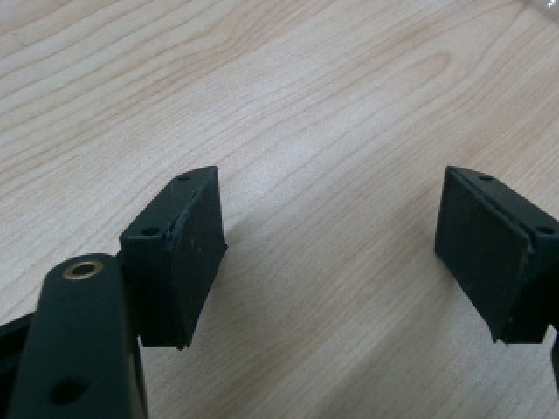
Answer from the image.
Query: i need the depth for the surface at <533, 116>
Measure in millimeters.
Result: 120 mm, roughly.
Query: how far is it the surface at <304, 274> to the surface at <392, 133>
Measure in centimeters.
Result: Close to 5.5 cm.
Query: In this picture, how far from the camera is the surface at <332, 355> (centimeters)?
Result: That's 9.2 cm.
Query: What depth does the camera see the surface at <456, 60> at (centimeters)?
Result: Close to 13.3 cm.
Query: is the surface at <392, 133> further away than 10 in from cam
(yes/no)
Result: no
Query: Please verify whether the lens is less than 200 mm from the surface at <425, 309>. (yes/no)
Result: yes
